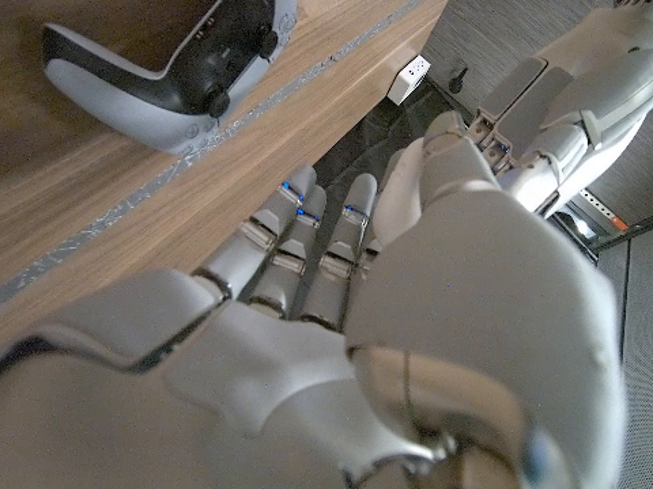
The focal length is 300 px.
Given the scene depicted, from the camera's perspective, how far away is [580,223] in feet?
6.66

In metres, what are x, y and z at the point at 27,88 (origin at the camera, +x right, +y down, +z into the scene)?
(-0.154, -0.074, 0.165)

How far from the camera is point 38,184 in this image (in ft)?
0.66

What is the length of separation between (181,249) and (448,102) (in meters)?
1.03

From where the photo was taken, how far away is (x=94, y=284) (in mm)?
310

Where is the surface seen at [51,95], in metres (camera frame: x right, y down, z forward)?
(-0.151, -0.076, 0.176)

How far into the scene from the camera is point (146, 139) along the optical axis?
0.647 feet

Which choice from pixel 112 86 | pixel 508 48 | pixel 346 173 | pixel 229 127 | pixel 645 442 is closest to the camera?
pixel 112 86

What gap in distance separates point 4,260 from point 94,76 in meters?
0.14

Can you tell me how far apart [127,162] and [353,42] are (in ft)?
1.21

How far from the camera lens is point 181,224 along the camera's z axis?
0.38 m

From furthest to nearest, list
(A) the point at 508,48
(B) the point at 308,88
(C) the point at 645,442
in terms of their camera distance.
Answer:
(A) the point at 508,48, (C) the point at 645,442, (B) the point at 308,88

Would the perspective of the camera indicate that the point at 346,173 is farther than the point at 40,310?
Yes

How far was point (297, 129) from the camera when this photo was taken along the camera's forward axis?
0.49 meters

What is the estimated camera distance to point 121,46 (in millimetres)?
191

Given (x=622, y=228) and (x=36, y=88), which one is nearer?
(x=36, y=88)

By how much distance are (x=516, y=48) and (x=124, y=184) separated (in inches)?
83.20

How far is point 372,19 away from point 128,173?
15.99 inches

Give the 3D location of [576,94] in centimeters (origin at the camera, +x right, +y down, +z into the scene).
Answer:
(13.2, -7.3, 15.6)

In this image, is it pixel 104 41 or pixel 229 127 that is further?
pixel 229 127

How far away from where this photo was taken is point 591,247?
203.3 centimetres

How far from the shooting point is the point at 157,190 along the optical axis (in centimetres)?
30.0

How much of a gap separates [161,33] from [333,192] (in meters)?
0.53
